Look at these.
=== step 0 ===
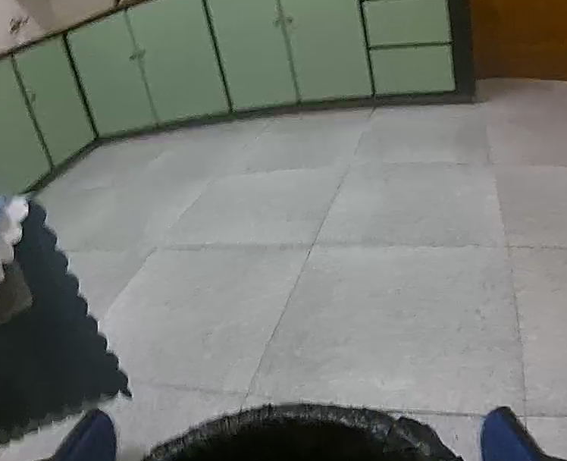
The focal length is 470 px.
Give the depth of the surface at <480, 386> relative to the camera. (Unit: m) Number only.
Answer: 0.68
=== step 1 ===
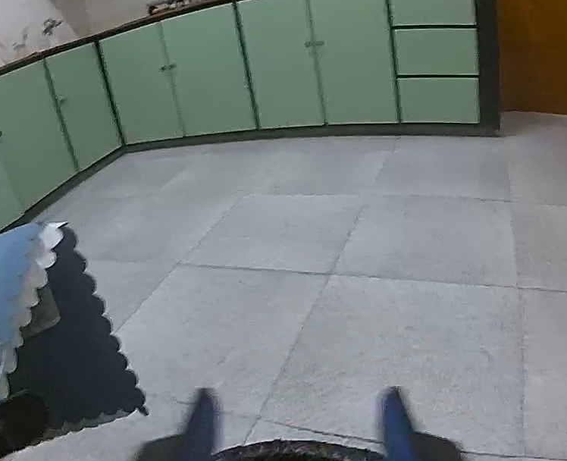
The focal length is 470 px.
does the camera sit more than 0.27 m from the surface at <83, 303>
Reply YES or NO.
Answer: YES
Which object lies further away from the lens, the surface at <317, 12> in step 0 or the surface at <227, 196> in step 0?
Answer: surface at <317, 12> in step 0
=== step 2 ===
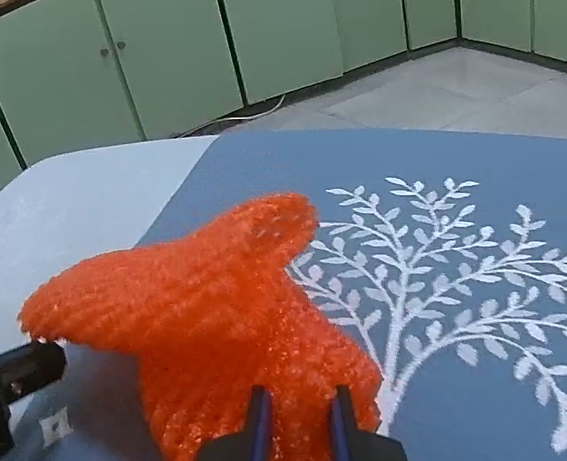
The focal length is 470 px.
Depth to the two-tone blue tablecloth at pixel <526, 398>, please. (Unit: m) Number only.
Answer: 0.15
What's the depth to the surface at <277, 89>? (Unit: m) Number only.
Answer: 1.83
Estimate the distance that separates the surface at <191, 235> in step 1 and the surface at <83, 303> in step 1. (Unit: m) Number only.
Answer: 0.95
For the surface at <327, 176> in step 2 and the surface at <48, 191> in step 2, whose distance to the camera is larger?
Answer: surface at <48, 191> in step 2
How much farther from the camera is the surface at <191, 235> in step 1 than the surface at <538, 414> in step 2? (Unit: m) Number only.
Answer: 1.40
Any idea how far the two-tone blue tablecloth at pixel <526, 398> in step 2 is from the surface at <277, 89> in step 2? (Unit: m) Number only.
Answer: 1.80
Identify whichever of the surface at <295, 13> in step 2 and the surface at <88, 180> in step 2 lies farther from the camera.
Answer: surface at <295, 13> in step 2
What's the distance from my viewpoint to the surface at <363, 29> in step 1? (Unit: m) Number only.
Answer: 1.89
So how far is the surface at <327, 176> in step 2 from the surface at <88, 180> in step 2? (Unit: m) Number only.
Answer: 0.22
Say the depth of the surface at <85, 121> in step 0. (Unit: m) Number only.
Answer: 2.52
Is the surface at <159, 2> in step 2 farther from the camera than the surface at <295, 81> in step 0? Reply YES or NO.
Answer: NO
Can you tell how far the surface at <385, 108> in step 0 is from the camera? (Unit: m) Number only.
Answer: 2.02
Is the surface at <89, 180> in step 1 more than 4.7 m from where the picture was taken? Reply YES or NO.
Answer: NO
